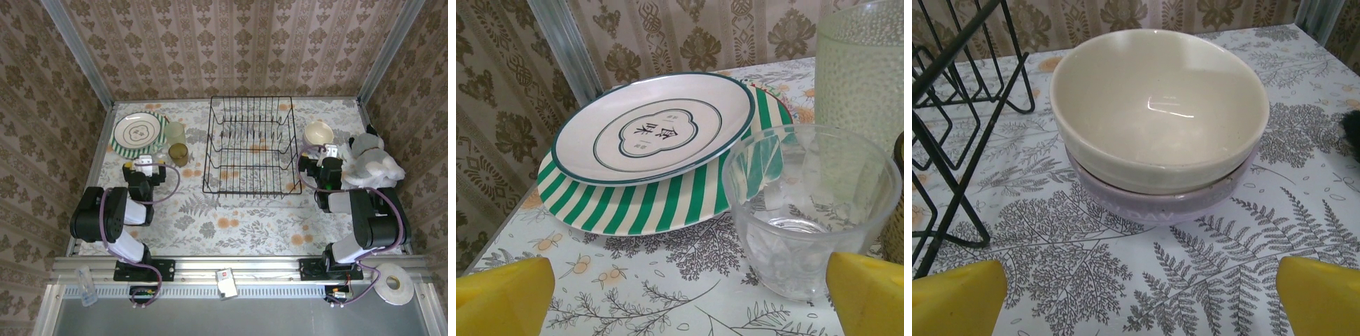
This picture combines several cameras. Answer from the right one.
Question: Is my end effector aligned on the cream bowl @ (1158,105) inside 1.4 centimetres? (Y/N)
Answer: N

Question: Is my end effector aligned on the lilac bowl @ (1170,203) inside 3 centimetres? (Y/N)
Answer: Y

Question: How far from the camera would you say the cream bowl @ (1158,105) is? A rough figure will do.
Answer: Roughly 19 centimetres

Question: Please estimate how far the lilac bowl @ (1170,203) lies ahead of the gripper tips along its pointing axis. A rough figure will do.
Answer: Roughly 4 centimetres

